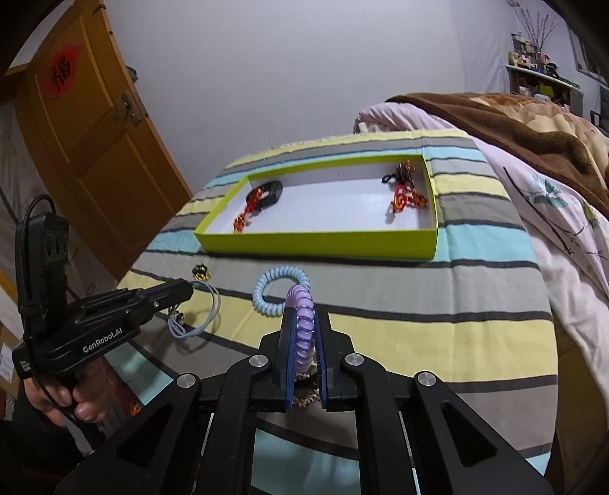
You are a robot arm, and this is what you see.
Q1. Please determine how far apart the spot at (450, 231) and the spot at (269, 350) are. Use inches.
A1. 7.9

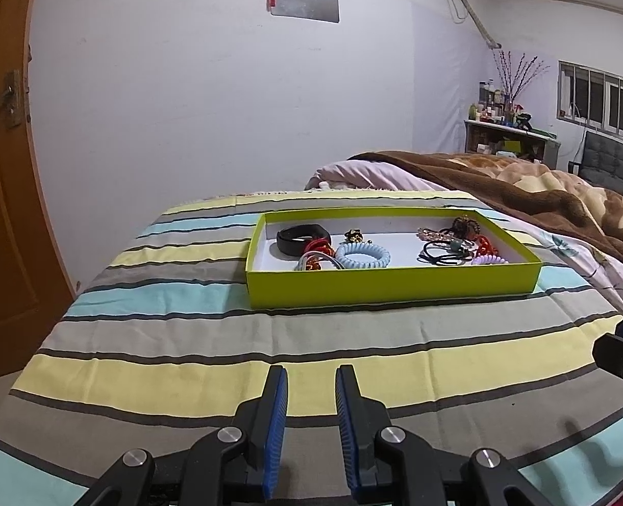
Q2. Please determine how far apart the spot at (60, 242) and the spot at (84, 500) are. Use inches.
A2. 55.8

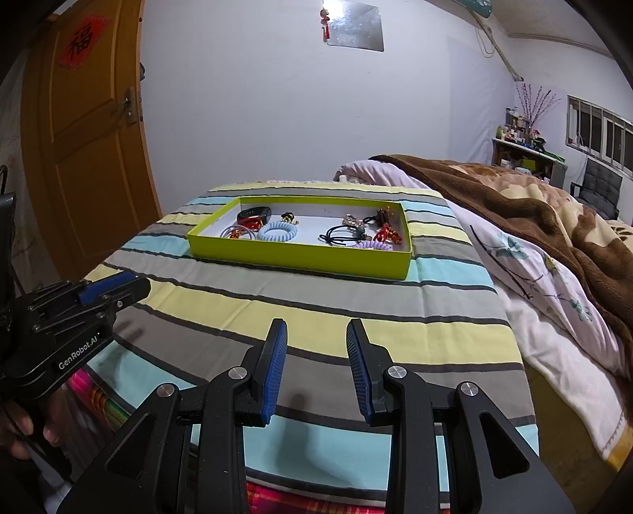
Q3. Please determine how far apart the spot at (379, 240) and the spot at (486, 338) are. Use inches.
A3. 7.0

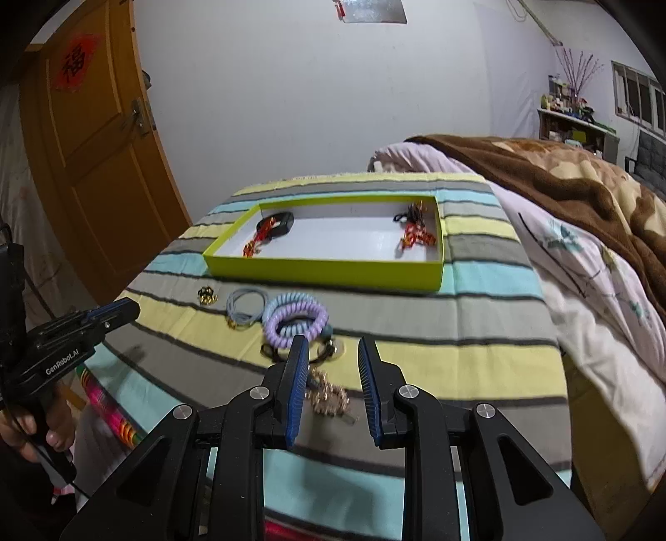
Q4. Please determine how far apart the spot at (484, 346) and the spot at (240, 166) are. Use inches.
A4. 56.4

